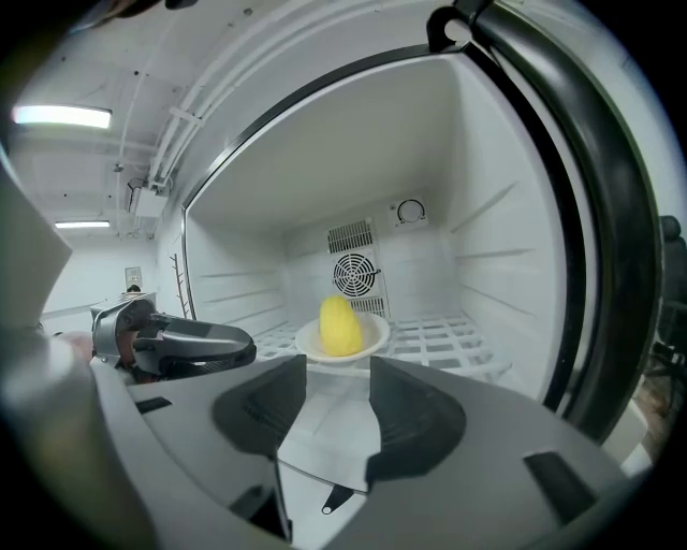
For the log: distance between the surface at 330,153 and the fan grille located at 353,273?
Looks like 8.1 inches.
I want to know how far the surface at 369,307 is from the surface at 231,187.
~11.8 inches
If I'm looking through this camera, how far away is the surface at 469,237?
Looks like 6.1 inches.
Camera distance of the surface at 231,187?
It's roughly 7.0 inches from the lens.
